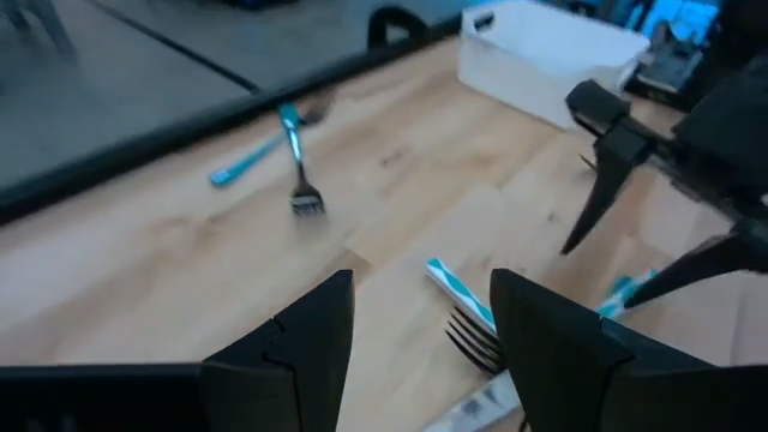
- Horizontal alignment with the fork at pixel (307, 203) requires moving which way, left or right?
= left
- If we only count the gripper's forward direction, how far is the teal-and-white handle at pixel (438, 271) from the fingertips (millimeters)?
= 147
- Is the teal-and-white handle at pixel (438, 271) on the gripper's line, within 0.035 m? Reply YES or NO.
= NO
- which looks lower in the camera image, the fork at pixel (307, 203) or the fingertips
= the fingertips
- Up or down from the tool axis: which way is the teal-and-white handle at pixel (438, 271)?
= down
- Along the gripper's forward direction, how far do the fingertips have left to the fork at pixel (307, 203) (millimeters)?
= 216
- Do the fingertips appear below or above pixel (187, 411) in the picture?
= above
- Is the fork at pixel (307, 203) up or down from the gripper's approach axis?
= down
